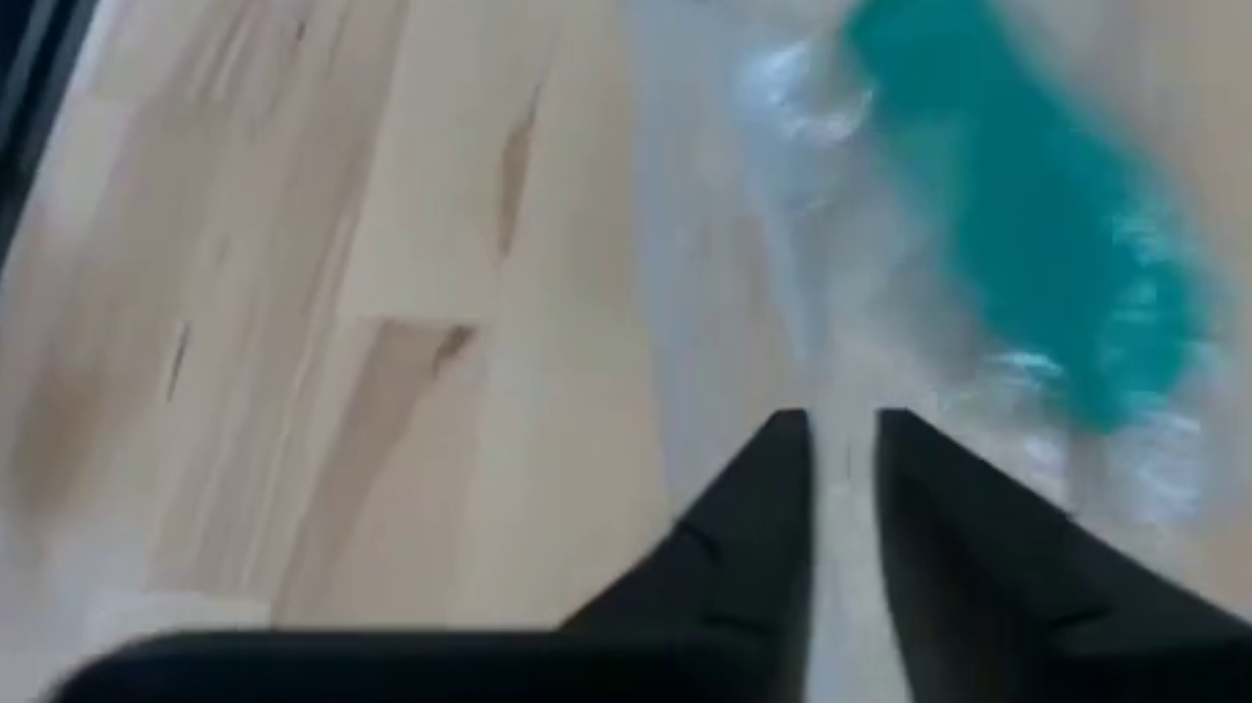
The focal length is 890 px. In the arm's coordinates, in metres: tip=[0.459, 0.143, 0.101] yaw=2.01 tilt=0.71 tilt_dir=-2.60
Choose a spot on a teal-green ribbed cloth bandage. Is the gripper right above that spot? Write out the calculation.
Teal-green ribbed cloth bandage: at (1040, 192)
Spot straight below the gripper: (845, 545)
Offset right in the picture ≈ 0.054 m
Offset up in the picture ≈ 0.091 m
Picture right, in the arm's axes = (cos(yaw), sin(yaw)) = (cos(2.01), sin(2.01)) = (-0.425, 0.905)
Picture up, in the arm's axes = (-sin(yaw), cos(yaw)) = (-0.905, -0.425)
Move = offset right × picture right + offset up × picture up = 0.054 × (-0.425, 0.905) + 0.091 × (-0.905, -0.425) = (-0.105, 0.010) m
Target = tip + move = (0.459, 0.143) + (-0.105, 0.010) = (0.354, 0.153) m
Length of the move = √((-0.105)² + 0.010²) = 0.105 m
Lined up (within 0.02 m)? 0.105 ≥ 0.02, so no
